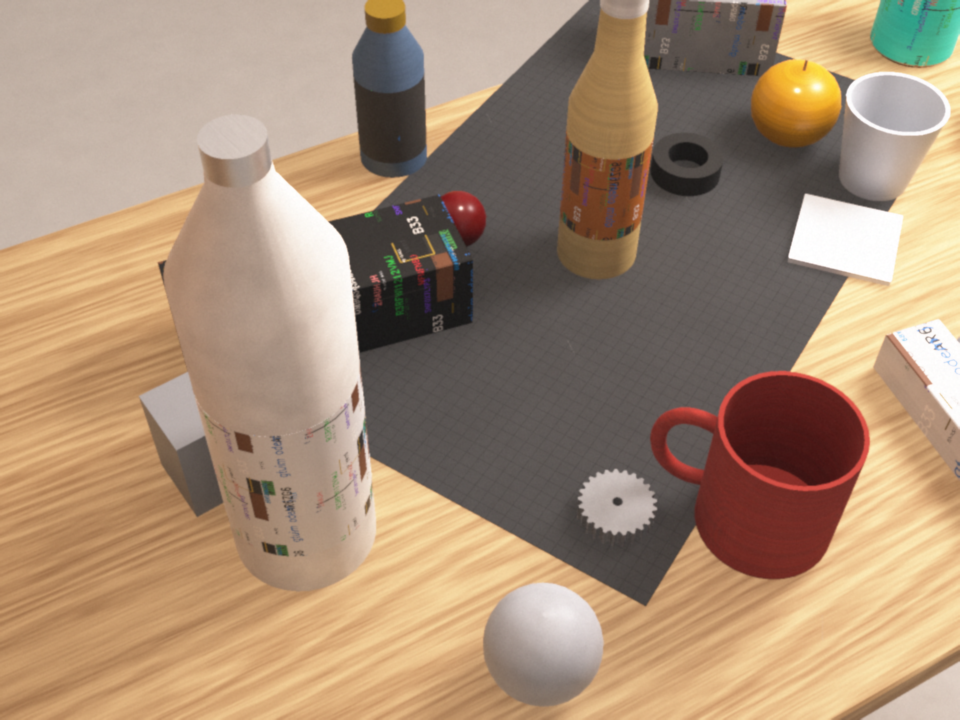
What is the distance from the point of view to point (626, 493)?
75.8 cm

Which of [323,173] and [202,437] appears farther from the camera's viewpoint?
[323,173]

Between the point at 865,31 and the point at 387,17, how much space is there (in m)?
0.485

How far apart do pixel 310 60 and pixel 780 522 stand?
1.933 meters

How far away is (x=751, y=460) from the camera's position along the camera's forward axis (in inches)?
30.71

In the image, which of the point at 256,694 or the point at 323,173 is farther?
the point at 323,173

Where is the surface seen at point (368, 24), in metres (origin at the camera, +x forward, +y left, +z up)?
(0.882, 0.082, 0.245)

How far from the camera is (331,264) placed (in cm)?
56.5

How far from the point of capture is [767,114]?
96.4cm

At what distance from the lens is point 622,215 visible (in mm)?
852

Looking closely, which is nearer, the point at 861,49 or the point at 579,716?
the point at 579,716

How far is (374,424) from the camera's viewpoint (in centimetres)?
80.8

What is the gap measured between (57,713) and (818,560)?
45.4 cm

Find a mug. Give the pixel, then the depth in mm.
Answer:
(782, 448), 766 mm

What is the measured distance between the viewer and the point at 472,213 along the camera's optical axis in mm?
889

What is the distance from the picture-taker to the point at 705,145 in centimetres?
97.0

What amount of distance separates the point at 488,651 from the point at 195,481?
21.2cm

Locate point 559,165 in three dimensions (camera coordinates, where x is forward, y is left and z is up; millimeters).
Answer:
(981, -65, 158)
